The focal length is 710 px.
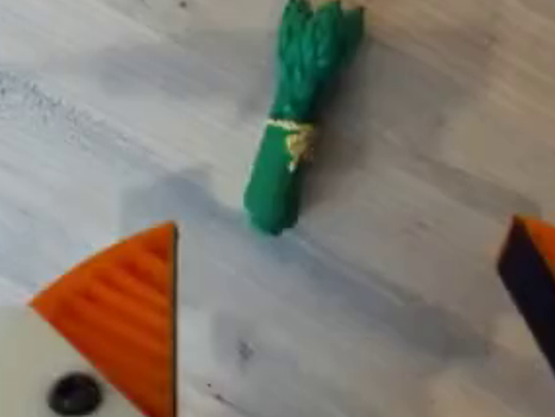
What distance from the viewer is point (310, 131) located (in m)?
0.310

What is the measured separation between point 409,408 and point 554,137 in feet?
0.448

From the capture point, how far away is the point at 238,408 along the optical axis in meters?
0.339

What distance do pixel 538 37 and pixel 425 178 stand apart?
0.075 metres

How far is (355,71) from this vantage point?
326 millimetres

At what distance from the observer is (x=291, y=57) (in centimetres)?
30.3

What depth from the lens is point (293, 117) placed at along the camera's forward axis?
306 mm

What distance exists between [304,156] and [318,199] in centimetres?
2.8

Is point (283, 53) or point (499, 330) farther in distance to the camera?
point (499, 330)

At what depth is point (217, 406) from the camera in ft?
1.111

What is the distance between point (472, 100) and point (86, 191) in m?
0.178

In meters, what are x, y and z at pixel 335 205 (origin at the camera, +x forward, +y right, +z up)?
(0.331, 0.026, 0.001)

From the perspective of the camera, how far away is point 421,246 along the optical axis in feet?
1.095

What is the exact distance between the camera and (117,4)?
321mm

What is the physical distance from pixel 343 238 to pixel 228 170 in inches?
2.41

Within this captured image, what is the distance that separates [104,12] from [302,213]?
0.427 ft

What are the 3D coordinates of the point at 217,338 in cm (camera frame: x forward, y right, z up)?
(33.6, -2.9, -6.2)

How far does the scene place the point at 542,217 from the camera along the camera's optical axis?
33.4 cm

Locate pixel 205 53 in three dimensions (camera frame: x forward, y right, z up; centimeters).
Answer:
(32.4, -3.3, 7.1)
